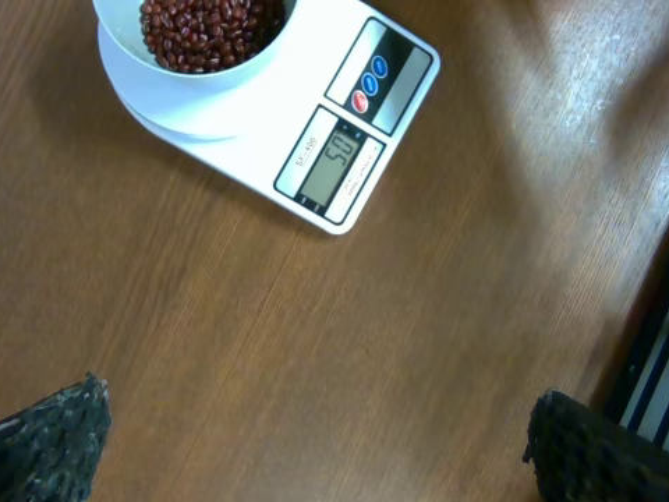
Q: For this image, determine the depth of point x=482, y=69. Tell me briefly.
A: Somewhere near 34.4 cm.
Q: How far apart, point to point, are point x=222, y=463 and point x=404, y=257? Tell me briefly.
A: 19.8 cm or so.
Q: Between point x=81, y=257 and point x=482, y=69, what's the distance? Tell me briefly.
A: Around 33.0 cm, point to point.
Q: For the log: distance between point x=641, y=432 and point x=498, y=110? Answer in a sentence.
A: I'd say 25.2 cm.
Q: Let me know the depth of point x=641, y=432. Tell me briefly.
A: About 31.8 cm.
